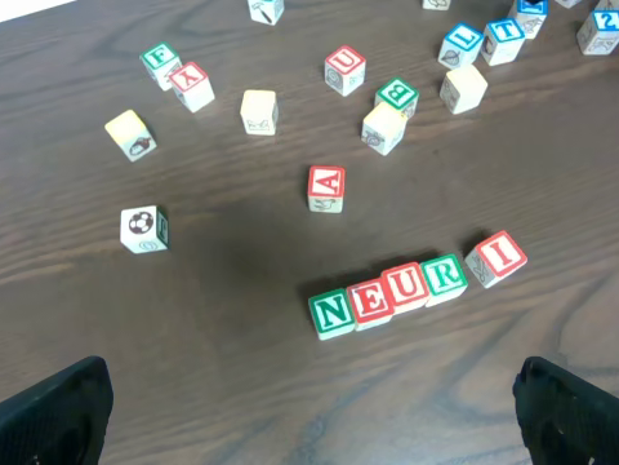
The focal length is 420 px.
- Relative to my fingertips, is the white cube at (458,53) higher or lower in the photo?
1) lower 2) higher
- 2
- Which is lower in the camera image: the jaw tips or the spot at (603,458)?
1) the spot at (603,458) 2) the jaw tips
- 1
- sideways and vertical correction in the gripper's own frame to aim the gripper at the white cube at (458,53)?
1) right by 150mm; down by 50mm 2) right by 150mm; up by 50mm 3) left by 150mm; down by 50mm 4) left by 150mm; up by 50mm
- 2
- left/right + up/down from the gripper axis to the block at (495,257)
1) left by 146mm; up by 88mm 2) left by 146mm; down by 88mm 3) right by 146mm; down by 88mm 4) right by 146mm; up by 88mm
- 3
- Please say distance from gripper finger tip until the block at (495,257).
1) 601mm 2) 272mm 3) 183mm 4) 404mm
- 2
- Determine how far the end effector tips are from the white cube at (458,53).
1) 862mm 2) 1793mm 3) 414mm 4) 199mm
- 3
